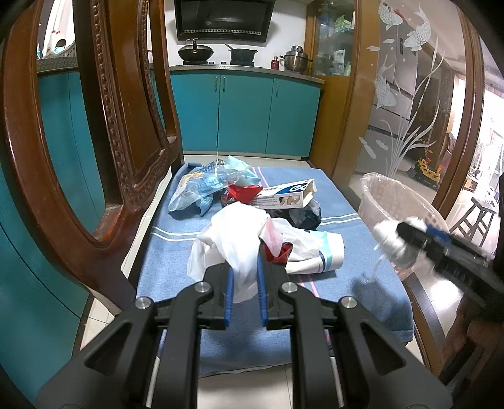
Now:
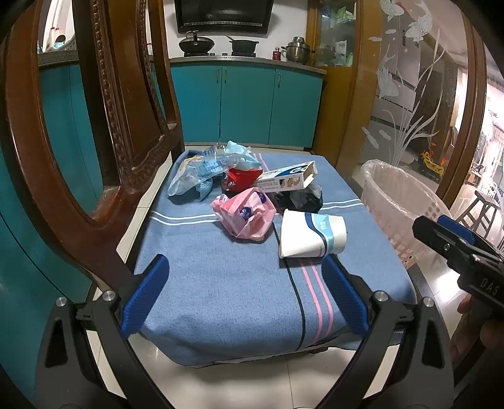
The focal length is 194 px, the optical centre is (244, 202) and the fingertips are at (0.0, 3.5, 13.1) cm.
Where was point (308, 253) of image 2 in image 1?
[307, 270]
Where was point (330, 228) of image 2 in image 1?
[328, 246]
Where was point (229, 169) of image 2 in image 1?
[230, 186]
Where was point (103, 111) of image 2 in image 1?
[104, 127]
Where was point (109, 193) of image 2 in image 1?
[112, 211]
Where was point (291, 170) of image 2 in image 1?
[290, 188]
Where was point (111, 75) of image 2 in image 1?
[112, 88]
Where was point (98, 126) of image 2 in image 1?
[100, 143]
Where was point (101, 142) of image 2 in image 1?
[103, 158]
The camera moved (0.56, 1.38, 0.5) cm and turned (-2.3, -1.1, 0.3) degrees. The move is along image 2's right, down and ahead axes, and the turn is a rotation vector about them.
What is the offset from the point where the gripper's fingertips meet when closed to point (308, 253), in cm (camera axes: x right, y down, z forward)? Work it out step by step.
In image 1: (307, 270)
Lens distortion: small
Corrected for the turn = (307, 270) rotated by (2.3, 1.1, -0.3) degrees = (311, 261)
Shift in y = 261 - 253 = 8 px, too small to triangulate
Depth ~ 21.9 cm
Right of the camera ~ 7.7 cm
Down from the camera ~ 6.1 cm
From the fingertips = (right, down, depth) - fingertips = (7.7, 6.1, 21.9) - (0.0, 3.5, 13.1) = (7.7, 2.6, 8.8) cm
Between the fingers? no
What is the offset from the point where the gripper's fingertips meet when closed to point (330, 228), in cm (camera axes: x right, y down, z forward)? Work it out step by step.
In image 1: (328, 246)
Lens distortion: too large to triangulate
Depth ~ 22.8 cm
Right of the camera ~ 11.0 cm
Down from the camera ~ 3.3 cm
From the fingertips = (right, down, depth) - fingertips = (11.0, 3.3, 22.8) - (0.0, 3.5, 13.1) = (11.0, -0.2, 9.7) cm
Between the fingers? no
